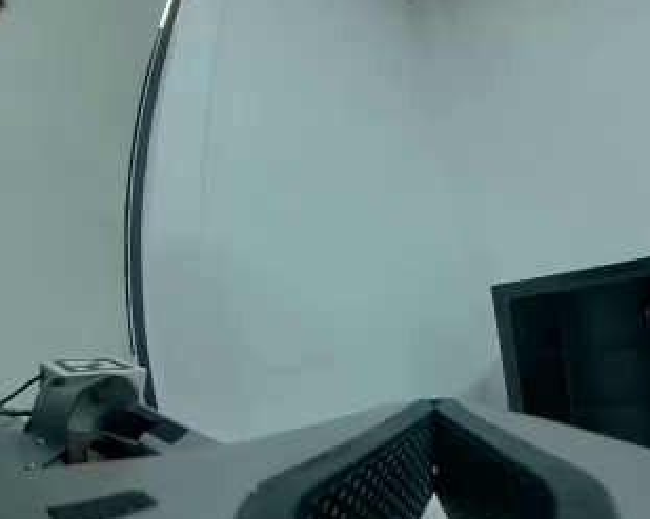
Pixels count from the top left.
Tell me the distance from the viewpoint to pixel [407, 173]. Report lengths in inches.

39.3 in, roughly.

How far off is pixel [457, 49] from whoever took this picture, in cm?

Around 108.2 cm.

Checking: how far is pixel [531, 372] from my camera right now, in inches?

It's roughly 21.3 in from the lens.

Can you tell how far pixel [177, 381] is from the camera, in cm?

Pixel [177, 381] sits about 58.4 cm away.

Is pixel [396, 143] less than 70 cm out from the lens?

No.

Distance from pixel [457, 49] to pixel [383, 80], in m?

Straight line: 0.408 m.

